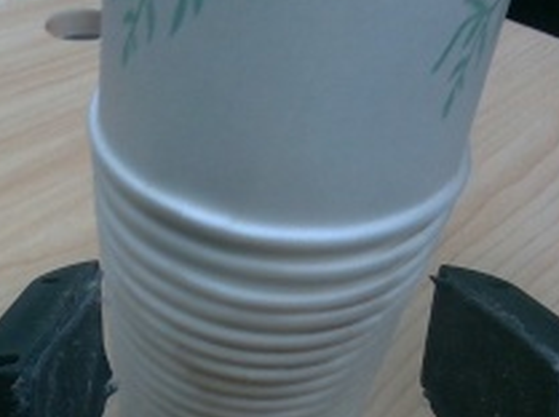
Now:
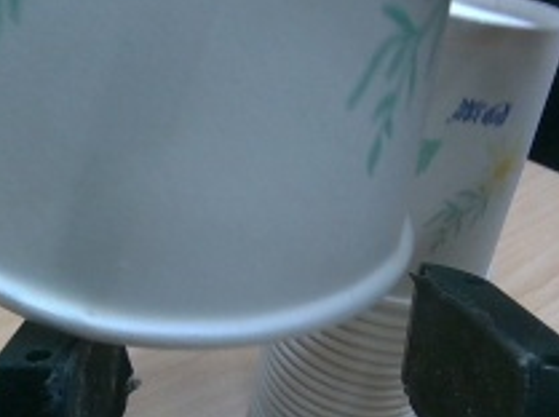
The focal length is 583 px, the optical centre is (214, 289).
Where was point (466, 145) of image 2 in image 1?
out of view
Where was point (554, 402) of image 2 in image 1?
on the gripper
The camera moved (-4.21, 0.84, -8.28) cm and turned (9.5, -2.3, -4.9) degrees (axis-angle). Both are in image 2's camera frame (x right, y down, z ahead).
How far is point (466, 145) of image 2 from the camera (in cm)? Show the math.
In image 1: out of view, so can't triangulate
Depth ~ 15.3 cm
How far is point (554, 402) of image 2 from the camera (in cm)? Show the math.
In image 1: it moves with the camera, so can't triangulate
Depth ~ 7.4 cm
